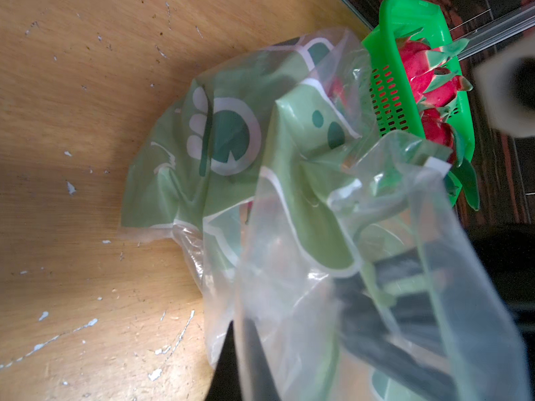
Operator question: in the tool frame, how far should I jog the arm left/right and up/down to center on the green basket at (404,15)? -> It's 23.3 centimeters right and 16.6 centimeters up in the gripper's frame.
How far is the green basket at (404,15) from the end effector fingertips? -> Distance is 43.6 centimeters.
